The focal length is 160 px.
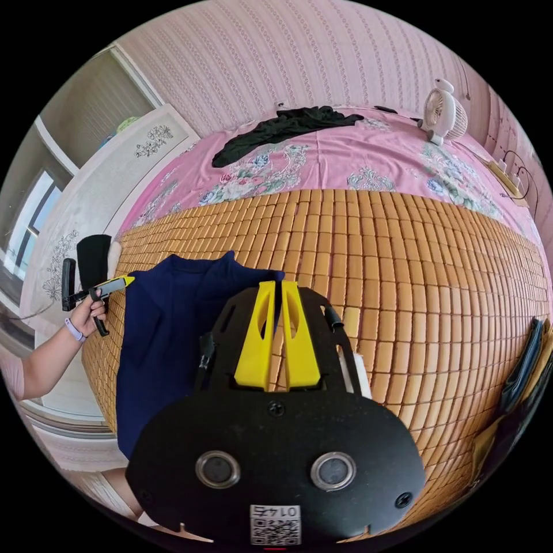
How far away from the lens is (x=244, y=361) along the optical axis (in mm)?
65

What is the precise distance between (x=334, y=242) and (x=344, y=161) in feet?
0.984

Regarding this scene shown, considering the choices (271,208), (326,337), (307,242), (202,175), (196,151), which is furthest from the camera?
(196,151)

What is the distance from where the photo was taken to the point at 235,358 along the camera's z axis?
0.065 metres

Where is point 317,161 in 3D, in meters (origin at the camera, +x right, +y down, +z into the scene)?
(0.119, -0.360, 0.391)

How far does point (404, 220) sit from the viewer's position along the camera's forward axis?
0.792 feet

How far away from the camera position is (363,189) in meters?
0.301

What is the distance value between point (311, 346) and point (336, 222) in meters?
0.275

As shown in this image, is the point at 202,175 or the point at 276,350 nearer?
the point at 276,350

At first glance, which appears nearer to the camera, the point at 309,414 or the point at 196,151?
the point at 309,414

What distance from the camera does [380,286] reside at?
0.711 feet

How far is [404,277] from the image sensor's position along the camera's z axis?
0.207 meters

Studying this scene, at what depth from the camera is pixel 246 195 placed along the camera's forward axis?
16.38 inches

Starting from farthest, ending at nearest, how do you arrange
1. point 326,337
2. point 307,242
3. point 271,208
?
1. point 271,208
2. point 307,242
3. point 326,337

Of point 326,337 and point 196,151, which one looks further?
point 196,151

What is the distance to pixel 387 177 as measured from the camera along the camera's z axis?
29.6cm

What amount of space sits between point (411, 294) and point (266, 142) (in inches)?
30.92

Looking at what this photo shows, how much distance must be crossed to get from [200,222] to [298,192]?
29.9 centimetres

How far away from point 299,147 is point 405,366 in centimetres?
68.1

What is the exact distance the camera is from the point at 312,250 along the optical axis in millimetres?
275

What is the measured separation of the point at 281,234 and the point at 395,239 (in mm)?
216

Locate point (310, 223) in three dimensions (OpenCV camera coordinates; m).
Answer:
(0.064, -0.116, 0.301)

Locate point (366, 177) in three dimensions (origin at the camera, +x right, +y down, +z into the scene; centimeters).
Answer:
(22.1, -25.8, 31.3)
